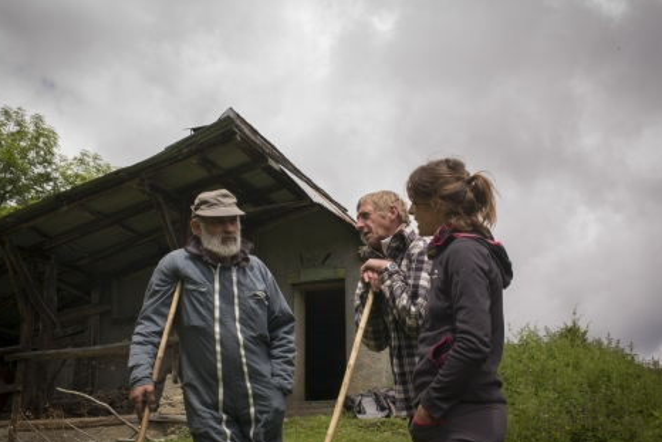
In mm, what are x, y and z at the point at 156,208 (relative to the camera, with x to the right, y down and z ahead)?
(-2474, -182, 10398)

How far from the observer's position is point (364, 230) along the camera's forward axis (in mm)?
3491

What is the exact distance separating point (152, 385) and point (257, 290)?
2.40 feet

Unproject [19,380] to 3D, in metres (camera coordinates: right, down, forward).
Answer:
(-5.09, 2.60, 11.90)

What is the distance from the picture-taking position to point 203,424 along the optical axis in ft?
11.7

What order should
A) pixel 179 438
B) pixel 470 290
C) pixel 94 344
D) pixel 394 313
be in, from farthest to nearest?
pixel 94 344 → pixel 179 438 → pixel 394 313 → pixel 470 290

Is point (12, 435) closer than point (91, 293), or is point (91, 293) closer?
point (12, 435)

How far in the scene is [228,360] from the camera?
3.70 meters

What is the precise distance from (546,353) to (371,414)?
9.74ft

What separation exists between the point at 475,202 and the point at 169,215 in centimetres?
974

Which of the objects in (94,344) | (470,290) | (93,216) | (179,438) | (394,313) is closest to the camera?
(470,290)

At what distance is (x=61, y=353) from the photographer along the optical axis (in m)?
11.4

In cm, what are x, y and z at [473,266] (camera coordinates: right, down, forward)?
(49, 15, 250)

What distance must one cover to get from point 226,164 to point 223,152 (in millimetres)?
418

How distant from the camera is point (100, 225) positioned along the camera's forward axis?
11.7 metres

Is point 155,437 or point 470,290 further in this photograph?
point 155,437

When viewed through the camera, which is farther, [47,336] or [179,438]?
[47,336]

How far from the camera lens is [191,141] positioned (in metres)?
9.64

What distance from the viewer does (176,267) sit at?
397 centimetres

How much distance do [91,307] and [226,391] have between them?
10985 millimetres

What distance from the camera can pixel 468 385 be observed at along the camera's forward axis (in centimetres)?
250

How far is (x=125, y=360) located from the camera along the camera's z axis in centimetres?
1314

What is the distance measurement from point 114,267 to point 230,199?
10.1 metres
